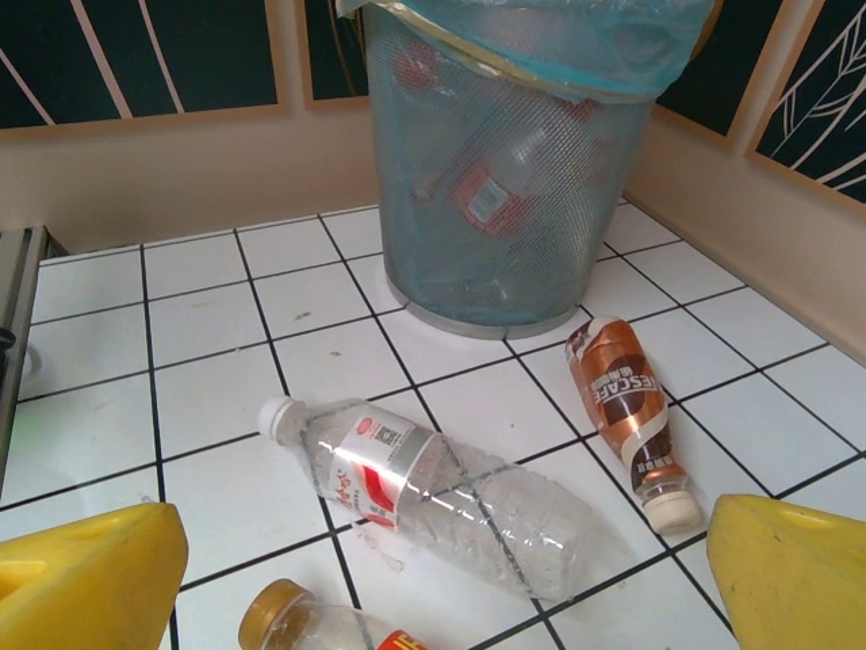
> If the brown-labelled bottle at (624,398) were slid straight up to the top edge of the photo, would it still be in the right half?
yes
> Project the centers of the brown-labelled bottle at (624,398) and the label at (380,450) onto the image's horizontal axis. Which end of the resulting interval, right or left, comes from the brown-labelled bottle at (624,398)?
right
